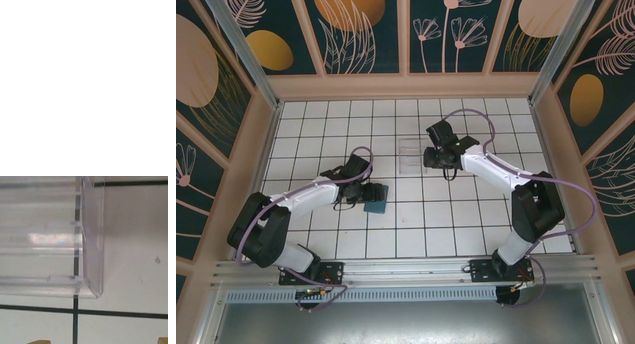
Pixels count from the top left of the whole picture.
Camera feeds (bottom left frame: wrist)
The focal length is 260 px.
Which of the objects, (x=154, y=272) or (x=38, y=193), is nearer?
(x=154, y=272)

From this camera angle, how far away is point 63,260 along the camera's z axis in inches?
8.05

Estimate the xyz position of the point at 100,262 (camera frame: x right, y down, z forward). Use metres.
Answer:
(0.013, 0.002, 0.199)

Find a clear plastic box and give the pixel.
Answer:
[14,197]

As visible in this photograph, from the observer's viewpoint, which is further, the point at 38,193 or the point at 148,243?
the point at 38,193

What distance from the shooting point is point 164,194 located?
0.188 metres

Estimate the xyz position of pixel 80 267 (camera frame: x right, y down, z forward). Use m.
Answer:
(-0.003, 0.006, 0.201)

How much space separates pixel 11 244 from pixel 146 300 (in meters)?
0.118

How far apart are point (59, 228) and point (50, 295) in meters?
0.053

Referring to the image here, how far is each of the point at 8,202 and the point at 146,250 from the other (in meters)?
0.120

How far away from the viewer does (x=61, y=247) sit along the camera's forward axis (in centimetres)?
20.5

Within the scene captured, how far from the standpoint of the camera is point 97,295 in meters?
0.198

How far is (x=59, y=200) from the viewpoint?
8.13 inches

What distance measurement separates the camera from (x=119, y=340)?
195mm

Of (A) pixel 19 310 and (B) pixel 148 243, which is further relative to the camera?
(A) pixel 19 310

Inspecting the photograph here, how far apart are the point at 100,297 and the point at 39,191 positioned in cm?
9.9

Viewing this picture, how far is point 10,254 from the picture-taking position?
0.215 meters

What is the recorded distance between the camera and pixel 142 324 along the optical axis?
191mm
